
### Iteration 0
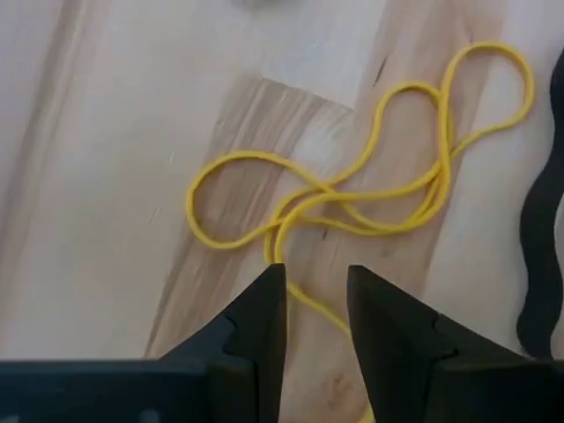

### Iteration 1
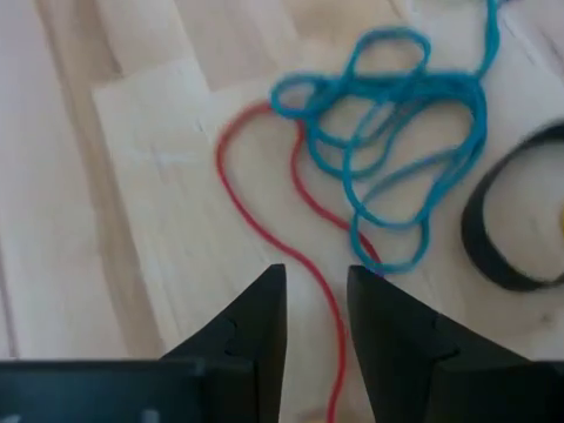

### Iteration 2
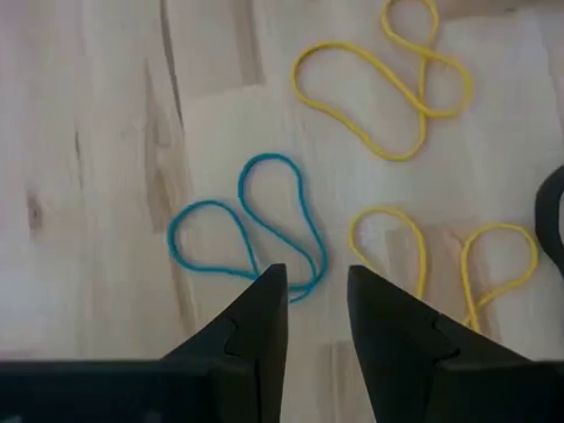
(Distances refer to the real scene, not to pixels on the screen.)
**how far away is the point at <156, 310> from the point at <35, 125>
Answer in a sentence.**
The point at <156, 310> lies at a distance from the point at <35, 125> of about 0.11 meters.

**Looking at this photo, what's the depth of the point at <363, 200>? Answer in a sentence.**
The image puts the point at <363, 200> at a depth of 0.18 meters.

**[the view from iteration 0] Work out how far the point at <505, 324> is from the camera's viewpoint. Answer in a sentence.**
The camera is separated from the point at <505, 324> by 0.14 meters.

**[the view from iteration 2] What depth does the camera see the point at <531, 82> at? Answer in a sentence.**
In camera coordinates, the point at <531, 82> has a depth of 0.17 meters.

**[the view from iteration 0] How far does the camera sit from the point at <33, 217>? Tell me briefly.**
The depth of the point at <33, 217> is 0.12 meters.

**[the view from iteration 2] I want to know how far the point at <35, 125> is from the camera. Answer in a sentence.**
Relative to the camera, the point at <35, 125> sits at a depth of 0.19 meters.

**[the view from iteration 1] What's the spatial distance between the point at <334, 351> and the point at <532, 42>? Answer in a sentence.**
The estimated distance from the point at <532, 42> to the point at <334, 351> is 0.15 meters.

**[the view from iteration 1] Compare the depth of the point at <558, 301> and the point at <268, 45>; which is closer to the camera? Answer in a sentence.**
Of the point at <558, 301> and the point at <268, 45>, the lower depth value goes to the point at <558, 301>.

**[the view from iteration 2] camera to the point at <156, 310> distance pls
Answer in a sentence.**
The camera's distance to the point at <156, 310> comes out to 0.18 meters.

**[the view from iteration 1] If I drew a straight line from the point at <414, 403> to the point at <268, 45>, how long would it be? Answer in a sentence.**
Between the point at <414, 403> and the point at <268, 45>, the distance is 0.14 meters.

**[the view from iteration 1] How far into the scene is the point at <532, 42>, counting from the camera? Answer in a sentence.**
The point at <532, 42> appears at a camera distance of 0.16 meters.

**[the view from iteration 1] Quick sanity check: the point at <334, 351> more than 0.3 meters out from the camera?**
No

